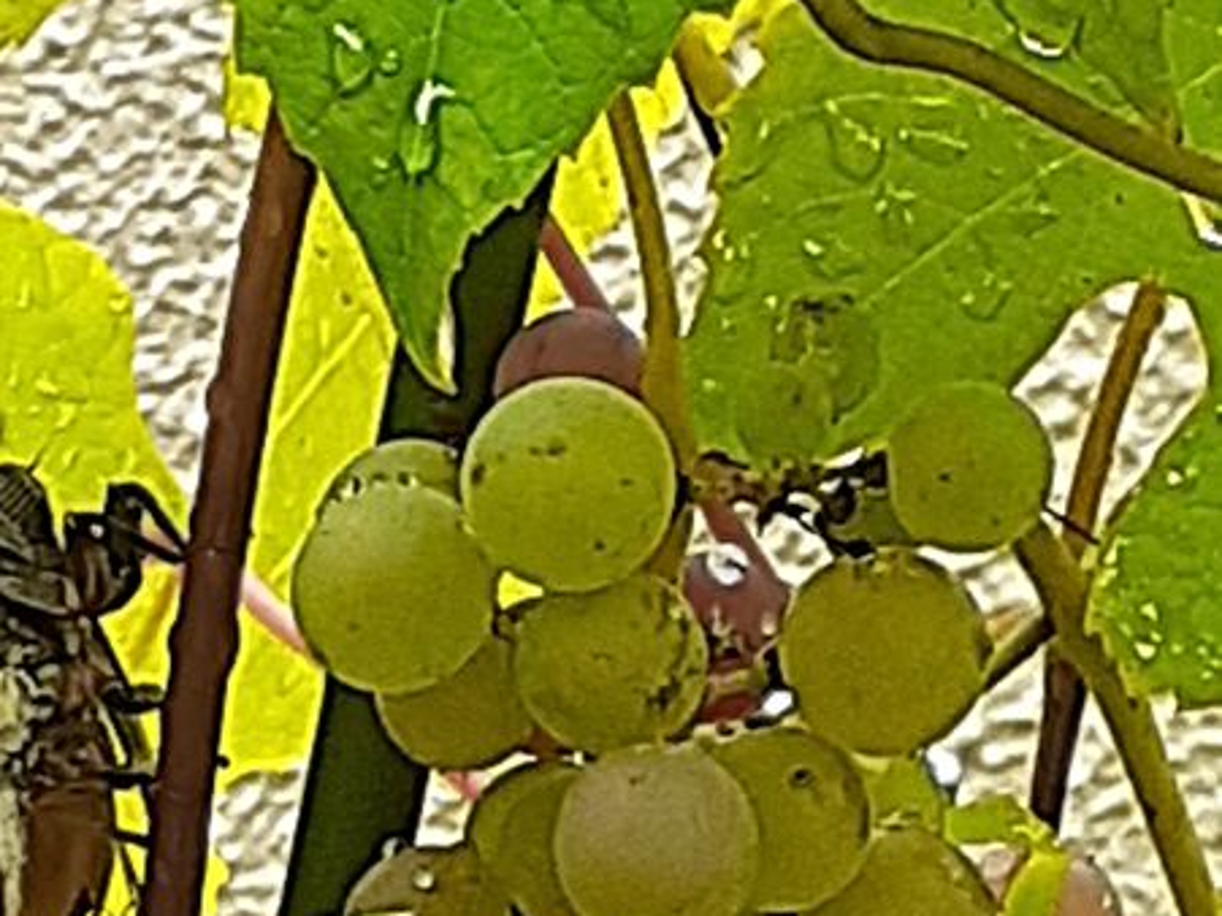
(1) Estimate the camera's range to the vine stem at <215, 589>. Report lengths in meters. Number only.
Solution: 0.463
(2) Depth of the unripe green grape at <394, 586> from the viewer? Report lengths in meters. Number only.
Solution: 0.438
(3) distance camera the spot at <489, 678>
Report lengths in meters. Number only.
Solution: 0.449
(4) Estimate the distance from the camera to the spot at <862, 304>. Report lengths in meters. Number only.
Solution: 0.471
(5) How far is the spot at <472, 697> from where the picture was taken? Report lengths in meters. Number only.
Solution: 0.449
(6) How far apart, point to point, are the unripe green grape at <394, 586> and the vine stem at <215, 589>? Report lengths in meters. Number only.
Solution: 0.028
